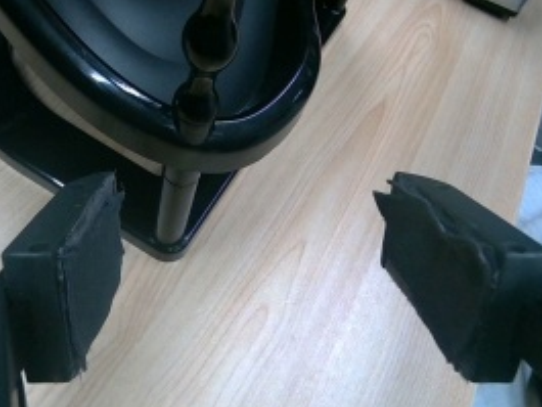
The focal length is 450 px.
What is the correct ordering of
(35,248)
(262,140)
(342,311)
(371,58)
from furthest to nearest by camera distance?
(371,58) > (342,311) > (262,140) > (35,248)

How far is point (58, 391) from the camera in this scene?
19.8cm

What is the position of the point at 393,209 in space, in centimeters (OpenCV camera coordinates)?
(2.8, 0.1, 10.8)

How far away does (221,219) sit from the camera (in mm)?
266

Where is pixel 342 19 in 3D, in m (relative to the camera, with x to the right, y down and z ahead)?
(0.059, -0.156, 0.387)

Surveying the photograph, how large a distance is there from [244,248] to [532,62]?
34.3 cm

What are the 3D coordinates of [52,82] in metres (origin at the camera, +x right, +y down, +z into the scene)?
(-0.073, -0.040, 0.141)

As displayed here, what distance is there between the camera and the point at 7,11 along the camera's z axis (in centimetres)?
13.0

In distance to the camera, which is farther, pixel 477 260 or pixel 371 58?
pixel 371 58

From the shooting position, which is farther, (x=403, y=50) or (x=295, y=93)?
(x=403, y=50)

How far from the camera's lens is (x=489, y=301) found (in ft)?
0.254

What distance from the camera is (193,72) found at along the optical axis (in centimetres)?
13.2

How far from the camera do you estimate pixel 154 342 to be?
0.222 metres

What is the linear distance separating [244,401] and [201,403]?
22 millimetres

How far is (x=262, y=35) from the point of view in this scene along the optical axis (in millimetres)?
193

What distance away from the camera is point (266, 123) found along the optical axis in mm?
174

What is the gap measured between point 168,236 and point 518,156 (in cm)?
28.6

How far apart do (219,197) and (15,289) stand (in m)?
0.198

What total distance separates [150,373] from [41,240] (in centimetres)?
16.4

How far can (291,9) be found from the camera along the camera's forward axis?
0.658 feet

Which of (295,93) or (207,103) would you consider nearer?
(207,103)

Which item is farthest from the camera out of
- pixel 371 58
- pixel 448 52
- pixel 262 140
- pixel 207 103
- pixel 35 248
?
pixel 448 52

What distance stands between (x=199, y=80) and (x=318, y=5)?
28.0 centimetres
